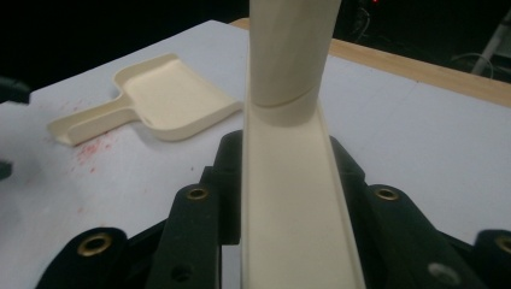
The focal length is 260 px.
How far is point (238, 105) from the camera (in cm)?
29.7
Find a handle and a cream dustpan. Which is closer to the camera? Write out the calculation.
Handle: at (82, 125), depth ~ 27.0 cm
Cream dustpan: at (168, 99), depth ~ 32.7 cm
Comparison: 27.0 < 32.7
Closer to the camera: handle
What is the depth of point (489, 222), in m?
0.189
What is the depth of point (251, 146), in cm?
8.8
